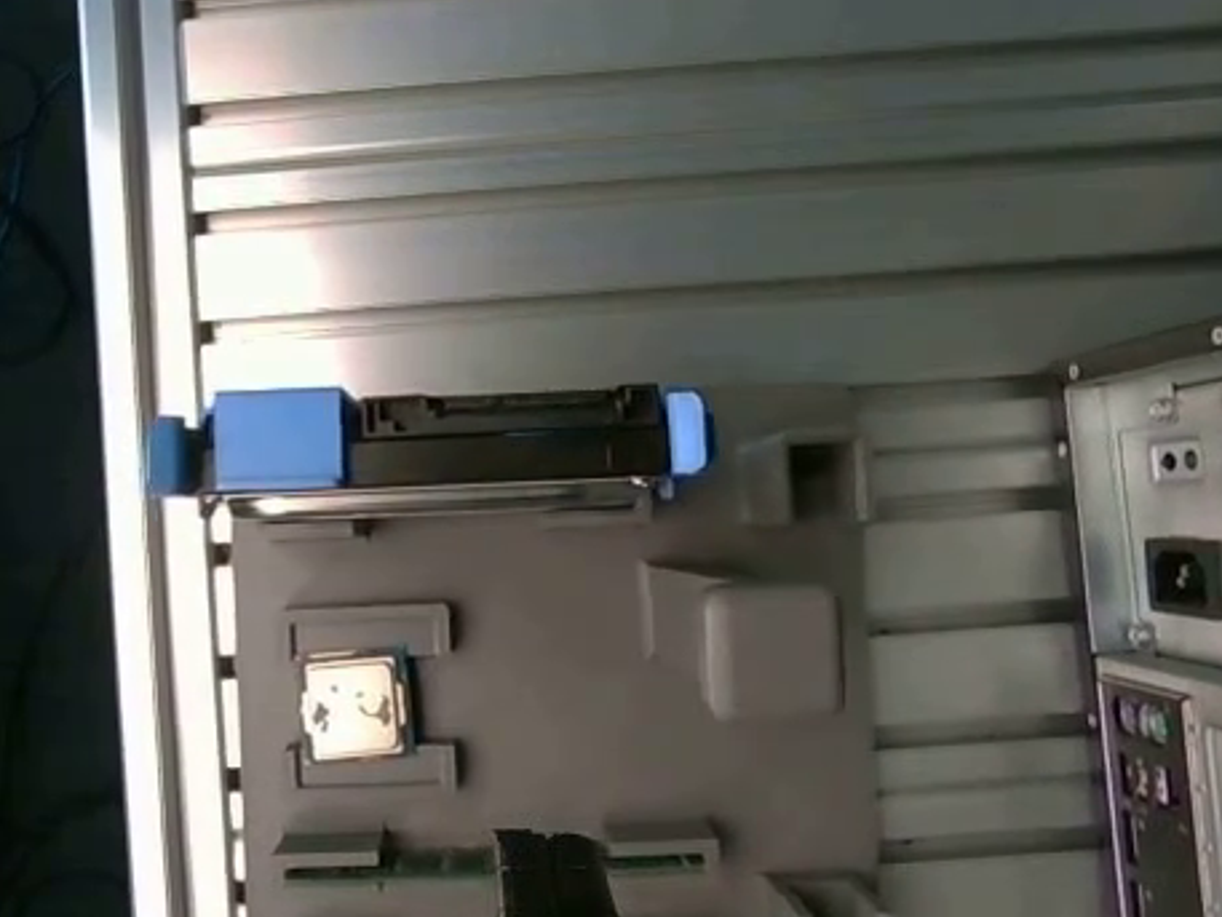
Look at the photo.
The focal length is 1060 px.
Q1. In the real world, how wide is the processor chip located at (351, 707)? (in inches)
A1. 1.4 inches

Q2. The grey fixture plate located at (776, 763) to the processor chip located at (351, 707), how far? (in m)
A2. 0.147 meters

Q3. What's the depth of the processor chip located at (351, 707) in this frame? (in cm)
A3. 35.5 centimeters

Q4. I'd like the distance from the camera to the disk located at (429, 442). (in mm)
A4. 220 millimeters

